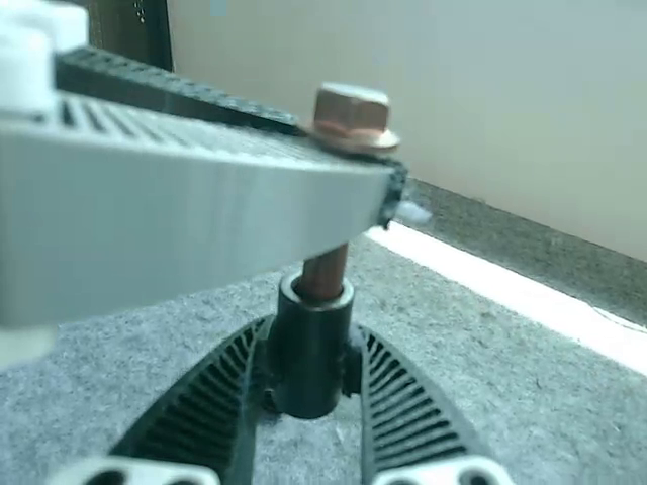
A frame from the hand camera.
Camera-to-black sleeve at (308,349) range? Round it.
11 centimeters
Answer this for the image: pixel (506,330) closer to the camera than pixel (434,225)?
yes
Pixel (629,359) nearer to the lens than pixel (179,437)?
no
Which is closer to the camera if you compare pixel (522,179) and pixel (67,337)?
pixel (67,337)
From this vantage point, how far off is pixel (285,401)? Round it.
12 centimeters
